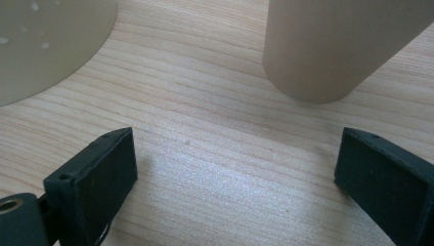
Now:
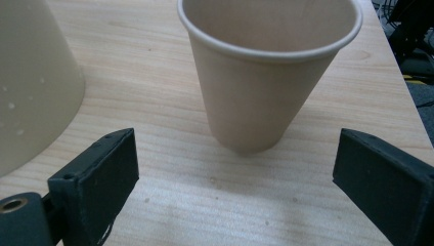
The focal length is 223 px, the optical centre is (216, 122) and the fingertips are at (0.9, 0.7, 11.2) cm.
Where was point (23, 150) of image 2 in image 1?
[48, 69]
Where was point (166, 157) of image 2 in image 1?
[211, 96]
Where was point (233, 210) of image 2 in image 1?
[290, 165]
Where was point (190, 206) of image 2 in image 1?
[240, 155]
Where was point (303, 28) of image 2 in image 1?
out of view
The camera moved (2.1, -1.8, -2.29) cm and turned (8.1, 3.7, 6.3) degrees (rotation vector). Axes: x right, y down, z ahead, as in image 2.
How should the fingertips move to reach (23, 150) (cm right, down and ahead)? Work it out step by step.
Match in image 1: (48, 69)
Lens distortion: small
Corrected for the turn = (48, 69) rotated by (-8.1, -3.7, -6.3) degrees = (24, 119)
Disparity in y = 119 - 150 = -31 px
Pixels from centre = 119 - 122 = -3 px
Depth = (focal length · move down - pixels from centre · move ahead) / disparity = (223 · (-1.8) - (-3) · (-2.29)) / (-31) = (-401.4 - 6.87) / (-31) = -408.27 / (-31) = 13.2 cm
Right of the camera ≈ -11.6 cm
Down from the camera ≈ 1.6 cm
Offset = (right, down, depth) - fingertips = (-11.6, 1.6, 13.2) - (0.9, 0.7, 11.2) = (-12.5, 0.9, 2.0) cm
Between the fingers? no
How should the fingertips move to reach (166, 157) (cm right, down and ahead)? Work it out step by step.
Match in image 1: (211, 96)
Lens distortion: small
Corrected for the turn = (211, 96) rotated by (-8.1, -3.7, -6.3) degrees = (196, 129)
Disparity in x = 196 - 166 = 30 px
Pixels from centre = 196 - 216 = -20 px
Depth = (focal length · move right - pixels from centre · move ahead) / disparity = (223 · 2.1 - (-20) · (-2.29)) / 30 = (468.3 - 45.8) / 30 = 422.5 / 30 = 14.1 cm
Right of the camera = (x - centre x) · depth / focal length = (166 - 216) · 14.1 / 223 = -3.2 cm
Down from the camera = (y - centre y) · depth / focal length = (157 - 122) · 14.1 / 223 = 2.2 cm
Offset = (right, down, depth) - fingertips = (-3.2, 2.2, 14.1) - (0.9, 0.7, 11.2) = (-4.1, 1.5, 2.9) cm
Between the fingers? no
